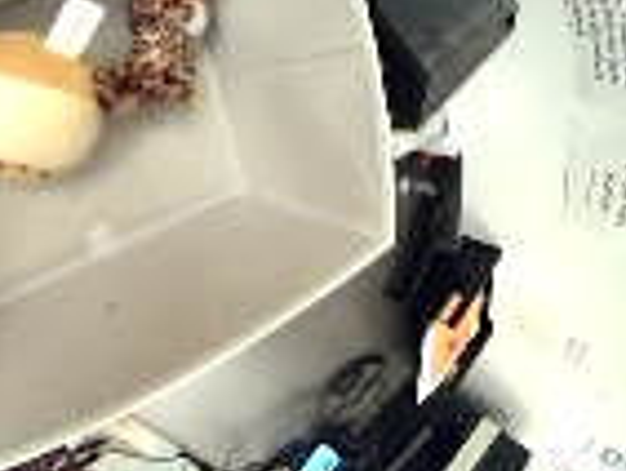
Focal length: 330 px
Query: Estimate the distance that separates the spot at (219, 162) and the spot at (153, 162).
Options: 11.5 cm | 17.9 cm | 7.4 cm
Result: 7.4 cm
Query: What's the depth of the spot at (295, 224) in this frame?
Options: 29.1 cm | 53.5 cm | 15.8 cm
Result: 29.1 cm
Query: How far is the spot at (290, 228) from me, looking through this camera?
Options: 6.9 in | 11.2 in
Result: 11.2 in
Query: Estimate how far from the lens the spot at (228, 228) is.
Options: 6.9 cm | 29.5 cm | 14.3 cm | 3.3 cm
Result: 29.5 cm
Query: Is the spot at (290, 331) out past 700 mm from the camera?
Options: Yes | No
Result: No
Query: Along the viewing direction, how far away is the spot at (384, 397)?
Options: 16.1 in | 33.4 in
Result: 33.4 in
